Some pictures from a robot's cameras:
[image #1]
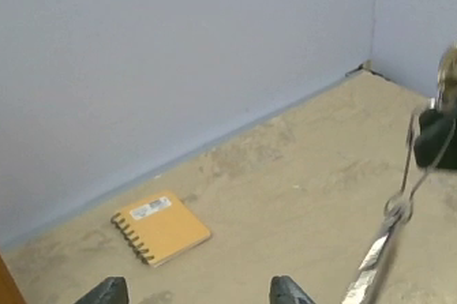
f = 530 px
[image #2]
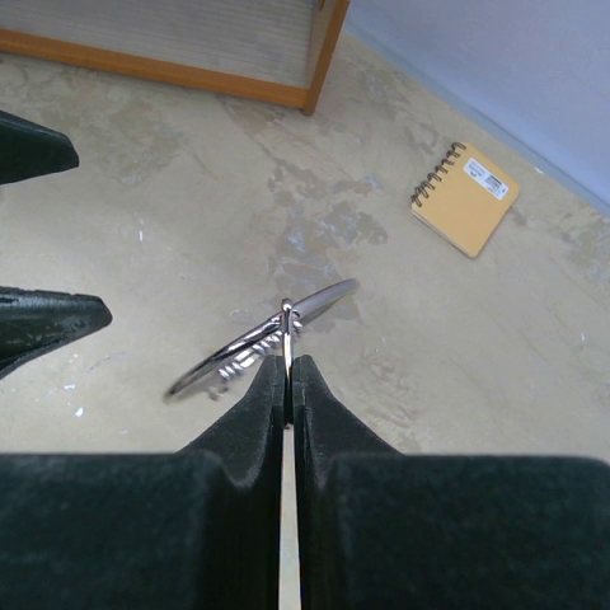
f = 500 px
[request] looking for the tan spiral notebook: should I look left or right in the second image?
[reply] right
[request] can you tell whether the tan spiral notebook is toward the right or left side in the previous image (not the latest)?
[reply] left
